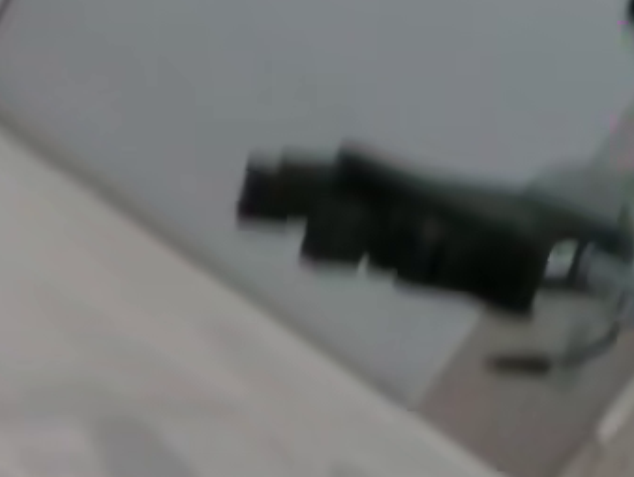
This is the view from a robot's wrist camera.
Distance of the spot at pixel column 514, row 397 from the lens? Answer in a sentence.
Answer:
The z-distance from the camera to the spot at pixel column 514, row 397 is 66.0 in.
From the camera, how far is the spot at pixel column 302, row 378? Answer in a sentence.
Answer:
The spot at pixel column 302, row 378 has a depth from the camera of 29.1 in.
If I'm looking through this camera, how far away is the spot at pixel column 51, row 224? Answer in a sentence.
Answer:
The spot at pixel column 51, row 224 is at a depth of 28.3 in.
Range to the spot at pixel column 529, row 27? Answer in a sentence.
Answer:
The spot at pixel column 529, row 27 sits 29.0 in from the camera.
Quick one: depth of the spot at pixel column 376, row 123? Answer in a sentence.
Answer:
Seen from the camera, the spot at pixel column 376, row 123 lies at a depth of 30.5 in.
